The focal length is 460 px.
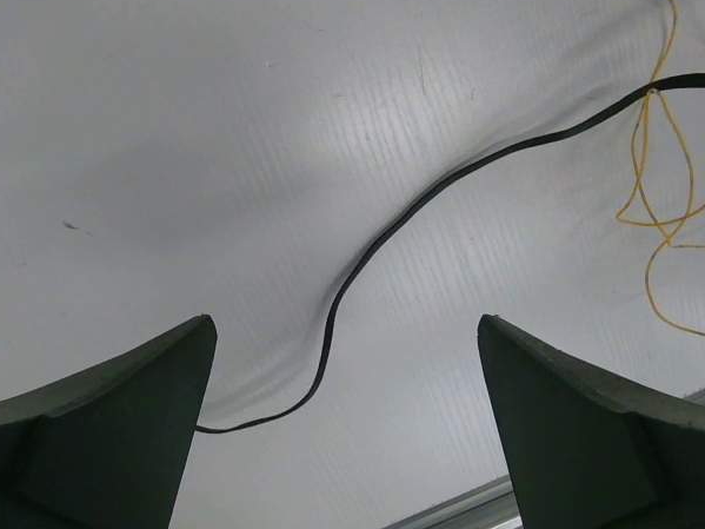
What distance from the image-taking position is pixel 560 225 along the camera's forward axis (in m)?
0.278

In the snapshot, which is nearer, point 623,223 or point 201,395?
point 201,395

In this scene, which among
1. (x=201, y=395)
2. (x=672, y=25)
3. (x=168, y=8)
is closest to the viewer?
(x=201, y=395)

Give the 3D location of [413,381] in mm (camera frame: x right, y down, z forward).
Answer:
(39, 75, 294)

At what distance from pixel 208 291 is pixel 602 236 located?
238mm

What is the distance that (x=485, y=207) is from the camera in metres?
0.269

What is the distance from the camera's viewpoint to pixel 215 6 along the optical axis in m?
0.224

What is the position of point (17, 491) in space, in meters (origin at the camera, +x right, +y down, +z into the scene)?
(-0.046, 0.031, 0.061)

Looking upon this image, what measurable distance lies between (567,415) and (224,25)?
0.227m

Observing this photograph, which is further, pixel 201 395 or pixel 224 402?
pixel 224 402

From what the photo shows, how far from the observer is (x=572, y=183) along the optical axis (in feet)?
0.892

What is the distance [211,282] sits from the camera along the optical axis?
260 mm

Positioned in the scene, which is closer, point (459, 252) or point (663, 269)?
point (459, 252)

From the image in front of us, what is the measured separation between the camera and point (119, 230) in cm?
24.6

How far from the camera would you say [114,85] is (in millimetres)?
227

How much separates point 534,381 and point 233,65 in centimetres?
20.6

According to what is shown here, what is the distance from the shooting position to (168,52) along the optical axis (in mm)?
226

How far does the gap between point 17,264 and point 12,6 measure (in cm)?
12.5

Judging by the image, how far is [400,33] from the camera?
0.238 metres

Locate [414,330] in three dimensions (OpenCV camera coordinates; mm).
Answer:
(38, 41, 284)

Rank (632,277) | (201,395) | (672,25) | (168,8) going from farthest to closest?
1. (632,277)
2. (672,25)
3. (168,8)
4. (201,395)

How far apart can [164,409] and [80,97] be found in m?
0.189

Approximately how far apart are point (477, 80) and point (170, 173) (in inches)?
6.72
